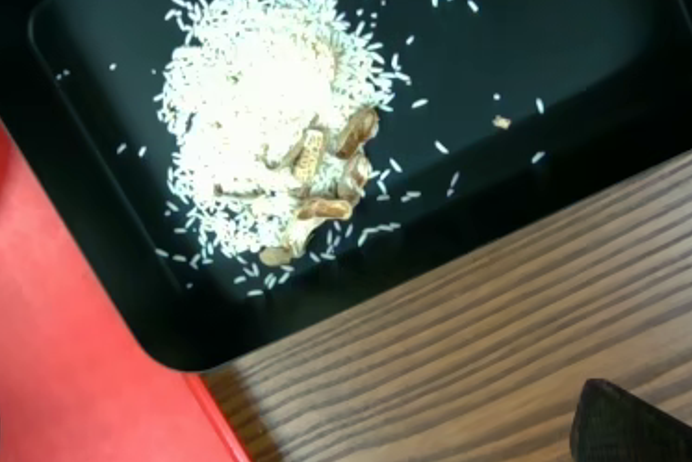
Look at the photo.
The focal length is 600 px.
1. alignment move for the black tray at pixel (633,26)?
140 mm right and 30 mm up.
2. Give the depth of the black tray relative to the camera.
~240 mm.
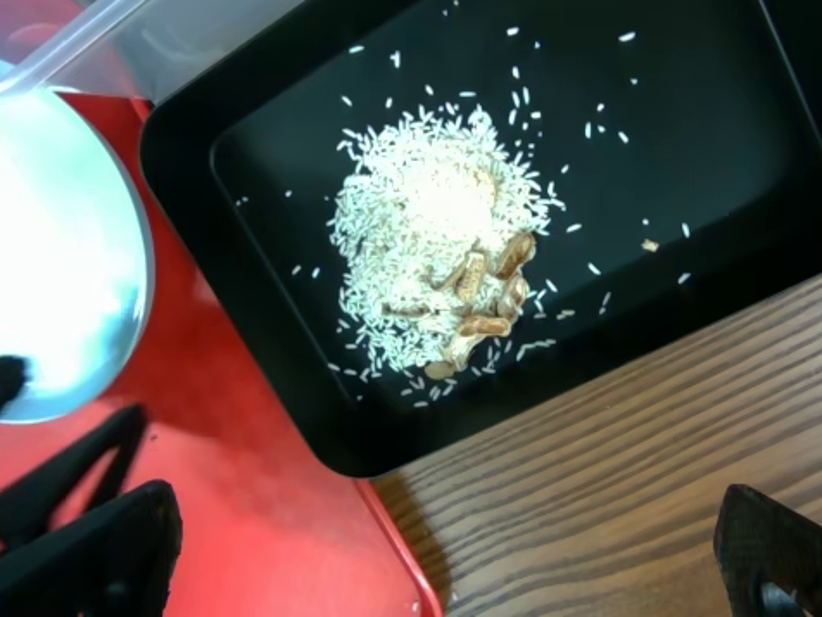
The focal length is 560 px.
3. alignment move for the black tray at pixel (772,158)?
140 mm right and 29 mm up.
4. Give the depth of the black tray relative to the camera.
~240 mm.
